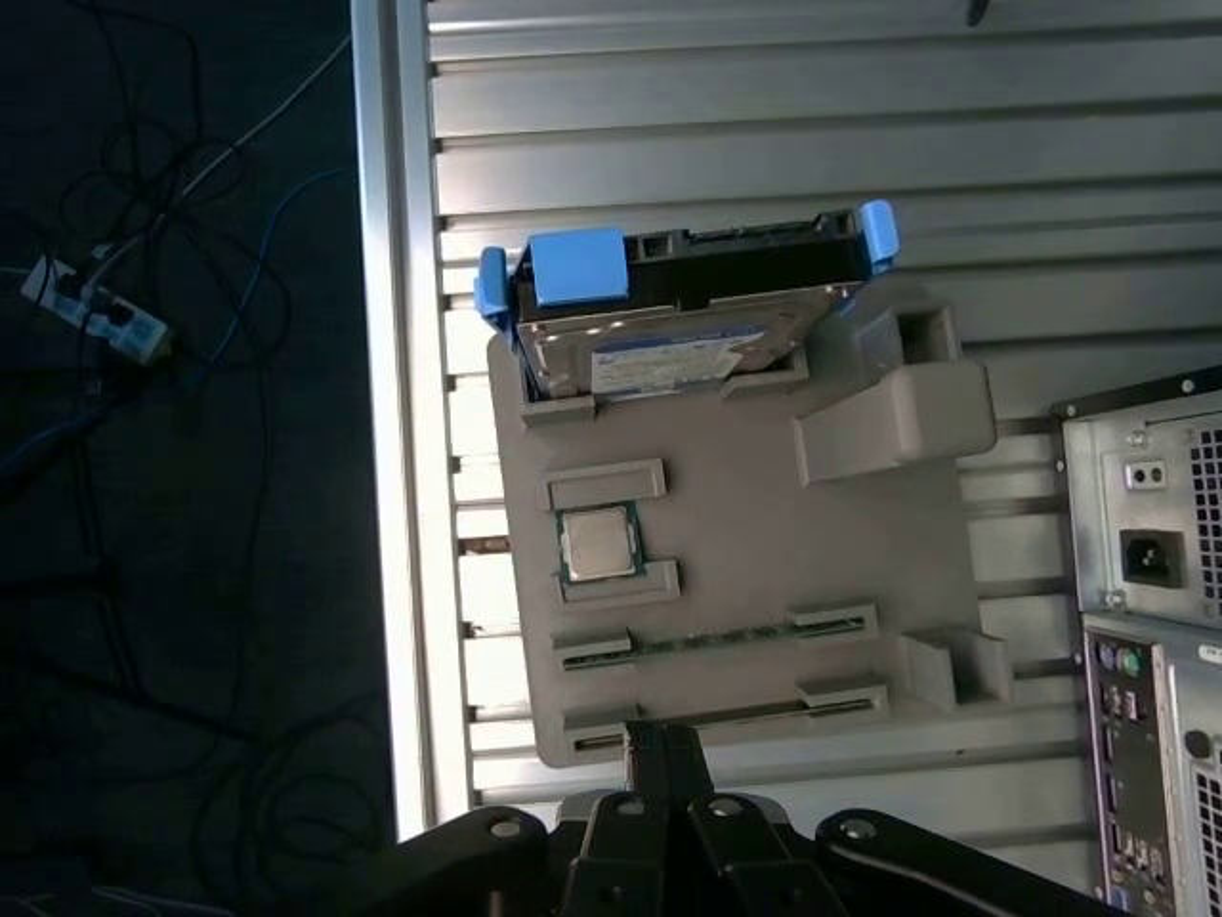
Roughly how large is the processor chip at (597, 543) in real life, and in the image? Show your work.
Real size ≈ 3.6 cm
Endpoints: (559, 549), (637, 538)
Apparent size = √((637 − 559)² + (549 − 538)²) = 79 px
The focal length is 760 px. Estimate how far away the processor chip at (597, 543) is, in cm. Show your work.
Depth = focal length × real size / apparent size = 760 × 3.6 / 79 = 34.6 cm
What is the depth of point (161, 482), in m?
1.146
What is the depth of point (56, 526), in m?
1.132
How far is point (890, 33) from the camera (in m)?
0.379
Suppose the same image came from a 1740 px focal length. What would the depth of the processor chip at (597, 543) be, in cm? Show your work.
Depth = focal length × real size / apparent size = 1740 × 3.6 / 79 = 79.3 cm
